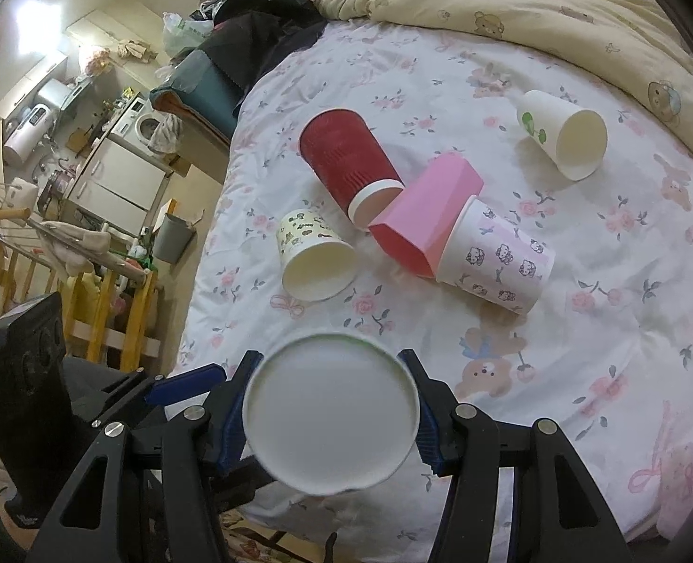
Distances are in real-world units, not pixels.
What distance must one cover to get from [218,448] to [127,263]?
164.1 centimetres

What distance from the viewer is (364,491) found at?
0.178m

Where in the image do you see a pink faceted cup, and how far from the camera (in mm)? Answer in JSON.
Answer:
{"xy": [421, 205], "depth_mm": 205}

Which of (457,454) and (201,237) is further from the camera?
(201,237)

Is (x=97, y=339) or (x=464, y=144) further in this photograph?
(x=97, y=339)

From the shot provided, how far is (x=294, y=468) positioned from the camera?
0.072m

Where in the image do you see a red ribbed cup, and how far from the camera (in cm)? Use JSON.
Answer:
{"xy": [346, 168], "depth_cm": 25.5}

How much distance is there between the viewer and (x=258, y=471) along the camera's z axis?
0.101m

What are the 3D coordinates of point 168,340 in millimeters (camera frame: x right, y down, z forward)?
(-920, 307, 1280)

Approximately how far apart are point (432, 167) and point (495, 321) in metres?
0.135

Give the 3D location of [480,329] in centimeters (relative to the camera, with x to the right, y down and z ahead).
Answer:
(10.1, 3.6, 20.1)

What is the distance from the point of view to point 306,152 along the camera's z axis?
0.295 meters

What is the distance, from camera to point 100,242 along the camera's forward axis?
40.61 inches

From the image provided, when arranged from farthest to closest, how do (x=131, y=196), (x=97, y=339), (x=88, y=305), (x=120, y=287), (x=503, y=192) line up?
1. (x=131, y=196)
2. (x=120, y=287)
3. (x=88, y=305)
4. (x=97, y=339)
5. (x=503, y=192)

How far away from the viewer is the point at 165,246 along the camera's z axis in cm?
138.3

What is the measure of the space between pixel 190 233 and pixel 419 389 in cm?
166.9

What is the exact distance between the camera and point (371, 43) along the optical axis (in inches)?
17.55

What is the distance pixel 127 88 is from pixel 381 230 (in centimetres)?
332.0

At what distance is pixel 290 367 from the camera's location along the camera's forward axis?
0.084 m
